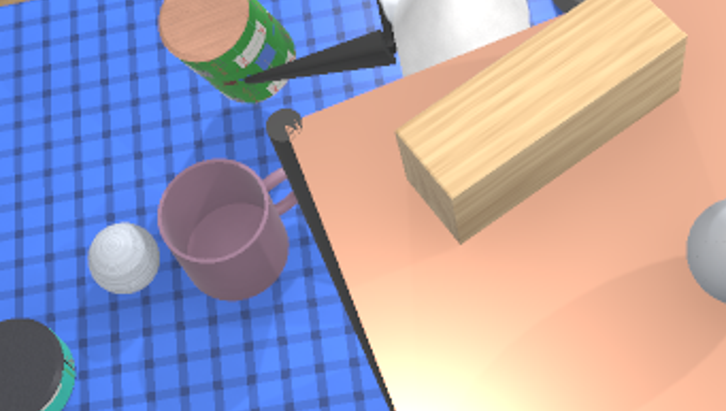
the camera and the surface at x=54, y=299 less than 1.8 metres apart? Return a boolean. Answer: true
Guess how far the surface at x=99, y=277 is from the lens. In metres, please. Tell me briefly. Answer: Its depth is about 1.002 metres.
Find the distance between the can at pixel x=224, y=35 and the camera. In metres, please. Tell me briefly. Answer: 0.941 metres or so.
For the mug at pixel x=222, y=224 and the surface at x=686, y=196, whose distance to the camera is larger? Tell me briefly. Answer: The mug at pixel x=222, y=224 sits farther back.
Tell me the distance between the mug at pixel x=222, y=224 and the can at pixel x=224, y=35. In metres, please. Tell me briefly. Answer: About 0.178 metres, straight-line.
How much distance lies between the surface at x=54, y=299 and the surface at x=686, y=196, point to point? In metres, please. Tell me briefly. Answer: approx 0.663 metres
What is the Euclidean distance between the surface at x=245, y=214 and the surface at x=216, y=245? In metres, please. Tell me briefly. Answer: approx 0.036 metres
